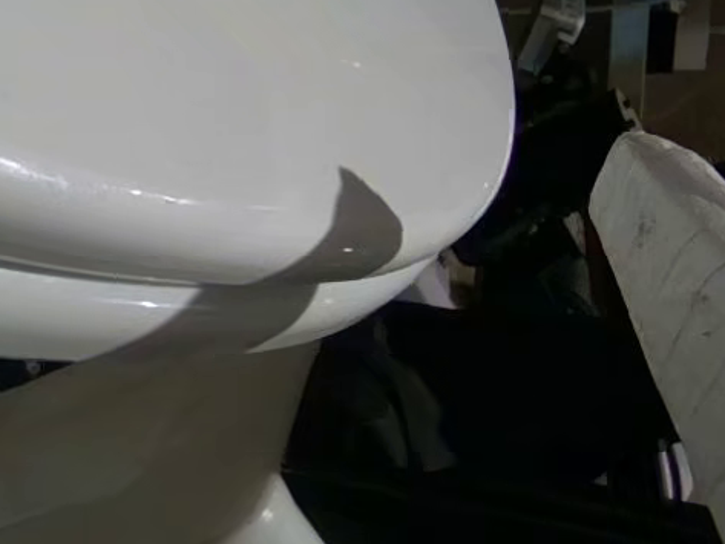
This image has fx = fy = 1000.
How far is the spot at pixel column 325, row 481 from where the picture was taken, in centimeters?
About 28.3 centimeters.

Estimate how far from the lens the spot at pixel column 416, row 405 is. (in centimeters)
About 33.4 centimeters.

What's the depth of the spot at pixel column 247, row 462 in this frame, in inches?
About 11.4 inches.

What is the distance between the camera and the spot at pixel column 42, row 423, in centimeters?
About 39.0 centimeters.

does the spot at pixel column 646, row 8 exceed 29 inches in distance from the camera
Yes.

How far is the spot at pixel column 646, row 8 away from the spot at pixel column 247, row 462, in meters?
About 1.130 meters.

